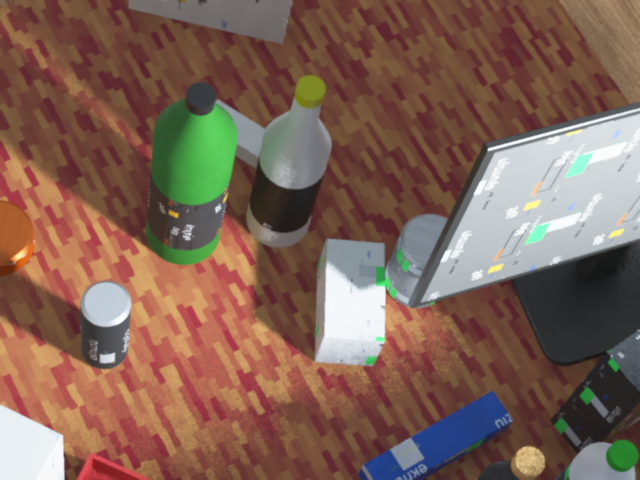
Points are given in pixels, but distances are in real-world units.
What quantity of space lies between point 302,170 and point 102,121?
0.331 meters

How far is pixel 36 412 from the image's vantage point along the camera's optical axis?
5.474 ft

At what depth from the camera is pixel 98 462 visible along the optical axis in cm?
162.2

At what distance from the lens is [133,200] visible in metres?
1.800

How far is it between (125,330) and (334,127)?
0.418 meters

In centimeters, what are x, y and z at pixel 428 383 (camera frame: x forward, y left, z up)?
(174.9, -12.6, -16.7)

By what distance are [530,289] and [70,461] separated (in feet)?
1.902

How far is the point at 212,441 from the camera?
1.682 metres

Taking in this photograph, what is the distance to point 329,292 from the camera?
5.568 ft

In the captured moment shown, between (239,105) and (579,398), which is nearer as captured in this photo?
(579,398)

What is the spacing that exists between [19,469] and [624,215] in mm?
687

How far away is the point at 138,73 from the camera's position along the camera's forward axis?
73.94 inches

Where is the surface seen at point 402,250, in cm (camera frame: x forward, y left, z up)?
(170.1, -9.3, -1.2)

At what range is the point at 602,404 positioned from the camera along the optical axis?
1.624m

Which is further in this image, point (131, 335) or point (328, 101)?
point (328, 101)

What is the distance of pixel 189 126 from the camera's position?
1535 mm
